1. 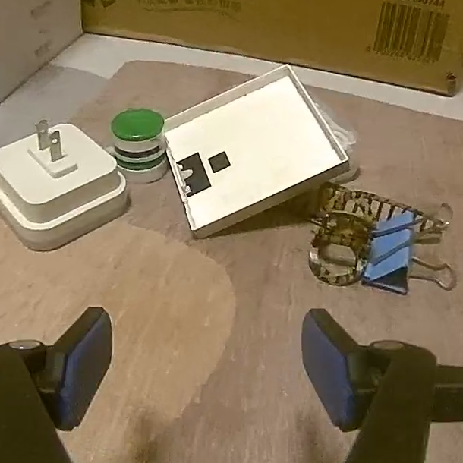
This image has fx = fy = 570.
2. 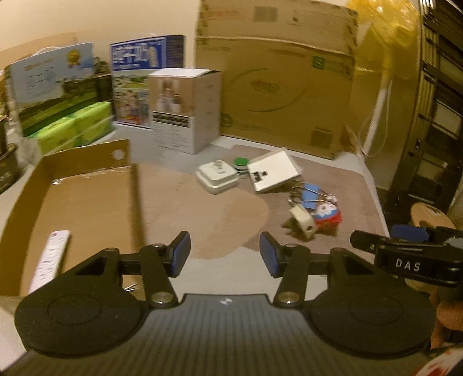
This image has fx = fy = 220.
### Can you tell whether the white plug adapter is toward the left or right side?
right

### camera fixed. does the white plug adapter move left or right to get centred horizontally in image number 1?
right

